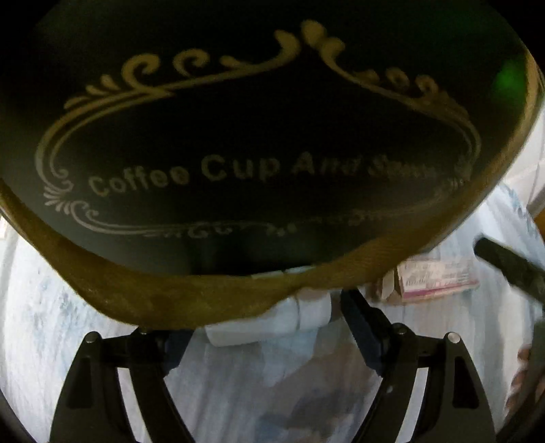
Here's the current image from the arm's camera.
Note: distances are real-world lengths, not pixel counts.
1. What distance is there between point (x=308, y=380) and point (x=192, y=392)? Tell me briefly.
Straight-line distance, point (x=308, y=380) to point (x=192, y=392): 59 millimetres.
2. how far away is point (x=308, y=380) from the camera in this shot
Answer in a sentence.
The range from the camera to point (x=308, y=380) is 84 millimetres.
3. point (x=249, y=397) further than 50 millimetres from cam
yes
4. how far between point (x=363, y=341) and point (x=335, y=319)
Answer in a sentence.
Point (x=363, y=341) and point (x=335, y=319) are 26 millimetres apart.
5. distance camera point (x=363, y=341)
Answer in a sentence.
In camera coordinates, point (x=363, y=341) has a depth of 79 millimetres.
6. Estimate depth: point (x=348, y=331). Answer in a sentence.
From the look of it, point (x=348, y=331) is 100 millimetres from the camera.
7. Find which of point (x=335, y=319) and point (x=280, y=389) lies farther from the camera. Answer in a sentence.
Depth comparison of point (x=335, y=319) and point (x=280, y=389): the farther is point (x=335, y=319).
